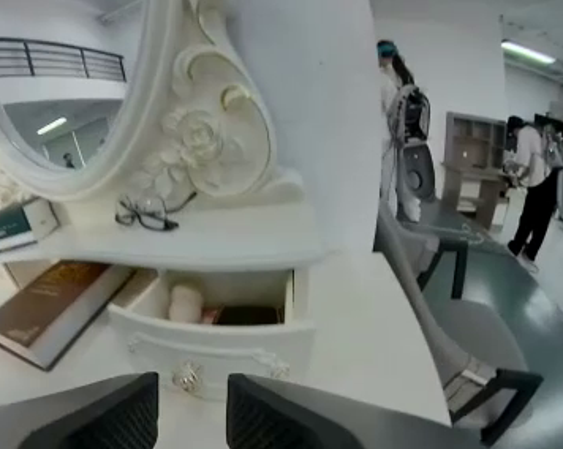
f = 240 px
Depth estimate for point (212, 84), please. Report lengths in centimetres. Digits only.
26.0
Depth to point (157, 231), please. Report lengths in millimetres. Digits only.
266
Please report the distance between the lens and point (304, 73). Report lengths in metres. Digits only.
0.289
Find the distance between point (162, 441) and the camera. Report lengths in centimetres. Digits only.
12.3
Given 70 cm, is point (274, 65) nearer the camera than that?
yes
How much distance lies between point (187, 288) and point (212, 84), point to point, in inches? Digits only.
9.6
